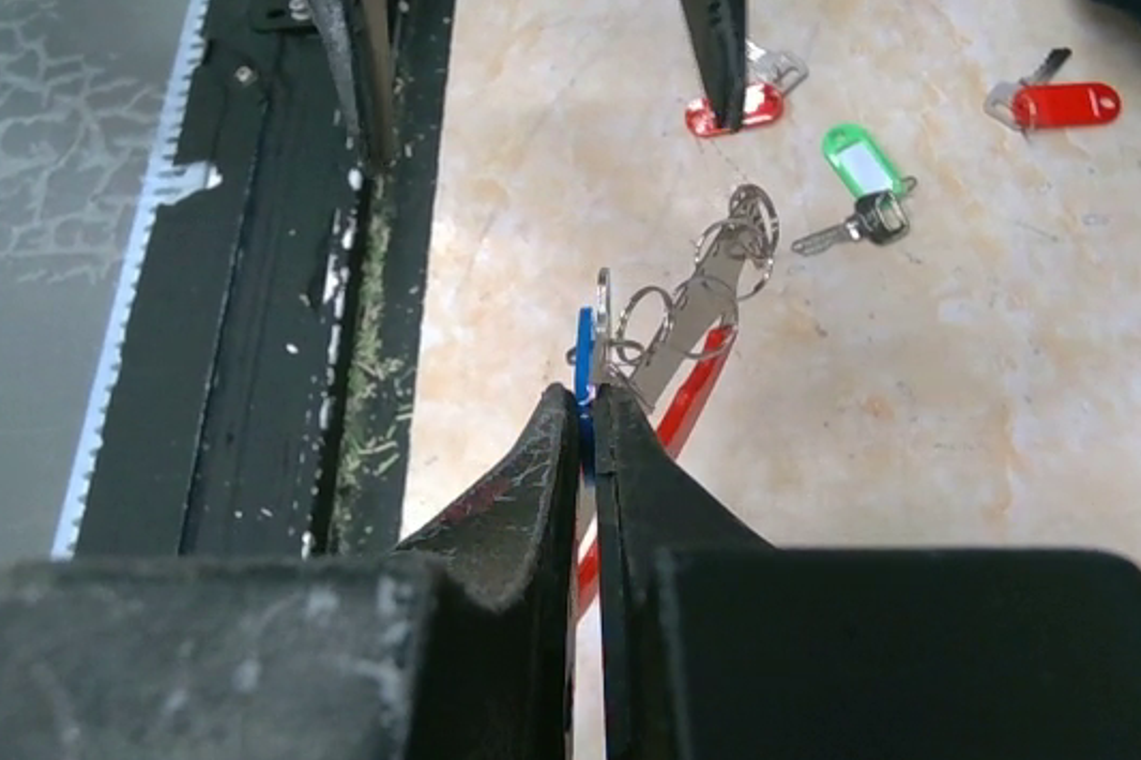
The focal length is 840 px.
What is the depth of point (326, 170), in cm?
44.5
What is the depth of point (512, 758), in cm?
5.4
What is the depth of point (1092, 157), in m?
0.380
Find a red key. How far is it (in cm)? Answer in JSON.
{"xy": [1054, 105], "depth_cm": 38.6}
